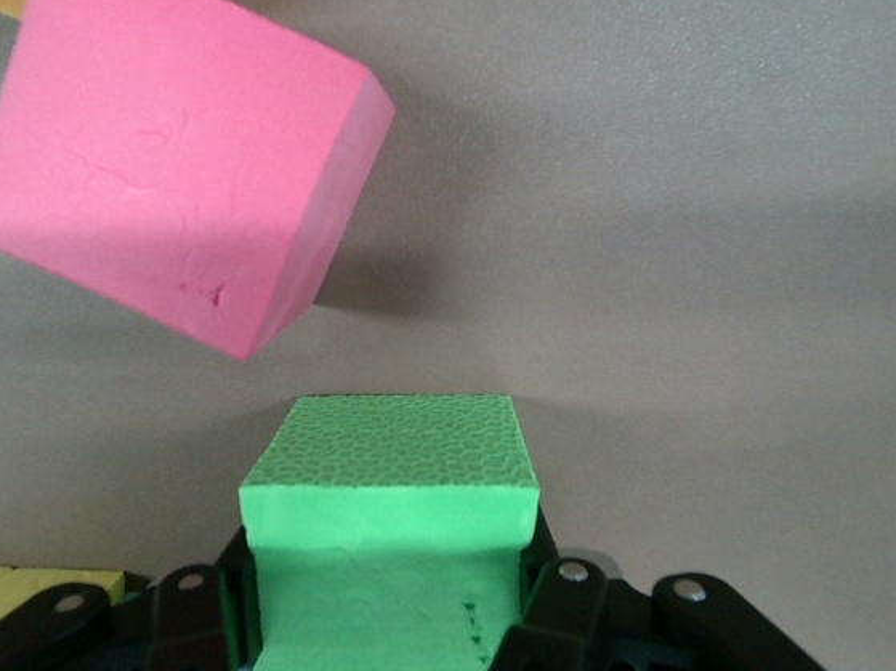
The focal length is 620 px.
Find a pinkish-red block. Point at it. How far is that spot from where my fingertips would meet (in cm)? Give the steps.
Where the fingertips would meet: pixel (398, 514), depth ≈ 16.4 cm
Pinkish-red block: pixel (177, 157), depth ≈ 10.9 cm
Ahead = object depth - fingertip depth = 10.9 - 16.4 = -5.5 cm
Right of the fingertips ≈ -3.5 cm
Down from the fingertips ≈ -8.3 cm
Total distance = sqrt(ahead^2 + right^2 + down^2) = sqrt((-5.5)^2 + (-3.5)^2 + (-8.3)^2) = 10.6 cm
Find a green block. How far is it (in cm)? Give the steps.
Position in the image: (388, 506)
Edge pixels: (247, 533), (531, 533)
Size in the image = 531 - 247 = 284 px
Physical size ≈ 5.5 cm
Depth = focal length * physical size / size in the image = 620 * 5.5 / 284 = 12.0 cm
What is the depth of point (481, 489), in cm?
11.7
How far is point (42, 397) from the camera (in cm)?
18.2
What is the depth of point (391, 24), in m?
0.161
